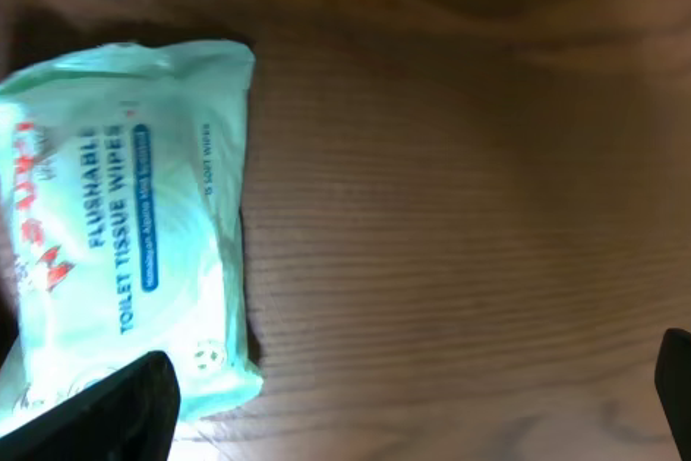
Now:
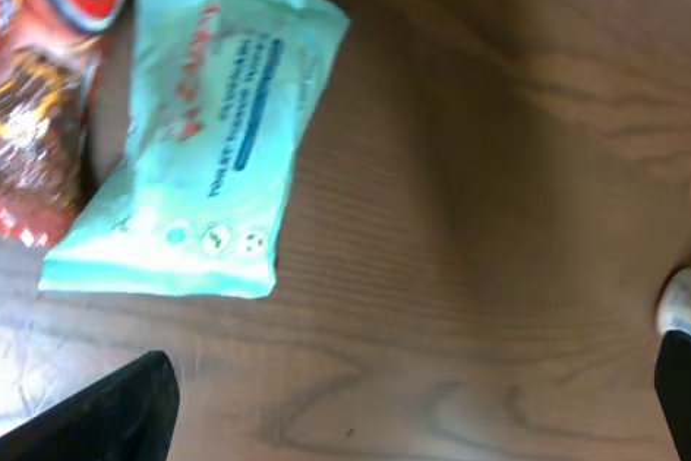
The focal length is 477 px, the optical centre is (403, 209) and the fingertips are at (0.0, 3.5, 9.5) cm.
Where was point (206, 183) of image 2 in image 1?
[111, 320]
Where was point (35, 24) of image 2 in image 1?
out of view
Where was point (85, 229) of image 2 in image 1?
out of view
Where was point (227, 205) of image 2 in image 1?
[152, 332]
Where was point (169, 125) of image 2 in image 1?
[25, 278]
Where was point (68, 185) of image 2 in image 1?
out of view
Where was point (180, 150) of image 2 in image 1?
[55, 299]
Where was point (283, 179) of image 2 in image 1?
[219, 278]
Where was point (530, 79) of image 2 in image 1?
[543, 38]
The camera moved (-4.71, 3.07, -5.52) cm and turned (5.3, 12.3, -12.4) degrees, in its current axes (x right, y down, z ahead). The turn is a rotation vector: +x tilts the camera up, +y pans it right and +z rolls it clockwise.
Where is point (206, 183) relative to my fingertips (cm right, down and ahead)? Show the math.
In image 1: (111, 320)
Lens distortion: small
Corrected for the turn = (111, 320) rotated by (-5.3, -12.3, 12.4) degrees = (-91, 301)
Shift in x = -91 − 206 = -297 px
Pixels from centre = -91 − 403 = -494 px
Depth = (focal length × move right − pixels from centre × move ahead) ÷ shift = (477 × (-4.71) − (-494) × (-5.52)) ÷ (-297) = (-2246.67 − 2726.88) ÷ (-297) = -4973.55 ÷ (-297) = 16.7 cm
Right of the camera = (x − centre x) × depth ÷ focal length = (206 − 403) × 16.7 ÷ 477 = -6.9 cm
Down from the camera = (y − centre y) × depth ÷ focal length = (183 − 209) × 16.7 ÷ 477 = -0.9 cm
From the fingertips = (right, down, depth) − fingertips = (-6.9, -0.9, 16.7) − (0.0, 3.5, 9.5) = (-6.9, -4.4, 7.2) cm
Is that point where the fingertips would close? no
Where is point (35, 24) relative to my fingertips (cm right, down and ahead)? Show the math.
In image 1: out of view, so can't triangulate
Depth by eye ≈ 13.6 cm
Right of the camera ≈ -10.6 cm
Down from the camera ≈ -5.4 cm
From the fingertips = (right, down, depth) − fingertips = (-10.6, -5.4, 13.6) − (0.0, 3.5, 9.5) = (-10.6, -8.9, 4.1) cm
Is that point where the fingertips would close? no
